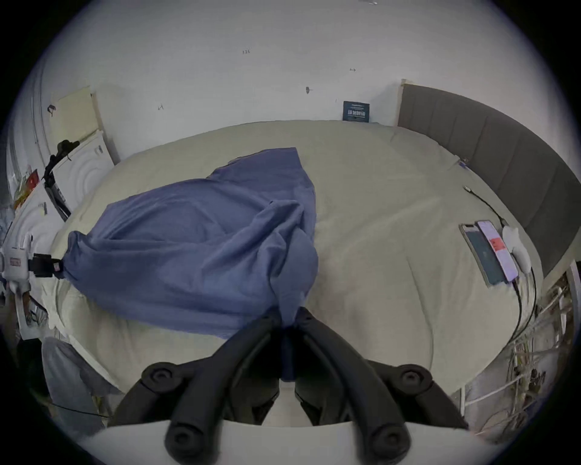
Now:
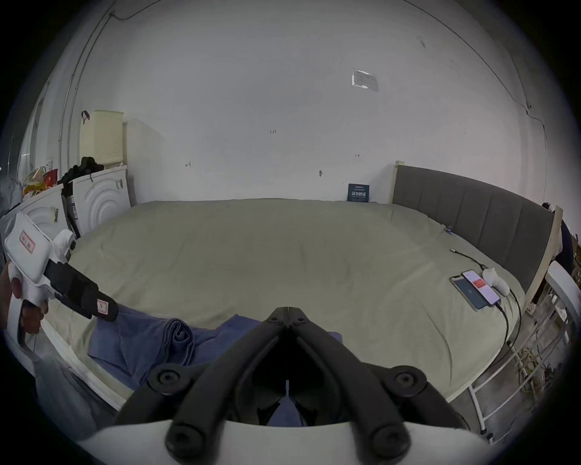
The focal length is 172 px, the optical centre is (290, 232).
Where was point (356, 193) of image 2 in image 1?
[353, 112]
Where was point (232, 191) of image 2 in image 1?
[210, 123]
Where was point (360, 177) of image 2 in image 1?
[358, 94]
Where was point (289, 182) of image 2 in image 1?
[272, 103]
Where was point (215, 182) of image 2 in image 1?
[191, 117]
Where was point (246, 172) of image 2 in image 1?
[221, 99]
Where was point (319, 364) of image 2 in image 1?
on the gripper
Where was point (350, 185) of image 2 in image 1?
[346, 103]
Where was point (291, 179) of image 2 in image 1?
[274, 99]
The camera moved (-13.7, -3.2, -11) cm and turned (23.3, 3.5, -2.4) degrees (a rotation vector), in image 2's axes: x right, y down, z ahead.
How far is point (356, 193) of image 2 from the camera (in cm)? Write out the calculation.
Match in image 1: (353, 112)
Lens distortion: too large to triangulate
Depth: about 122.0 cm
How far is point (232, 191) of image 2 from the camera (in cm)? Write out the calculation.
Match in image 1: (210, 123)
Lens distortion: too large to triangulate
Depth: about 117.3 cm
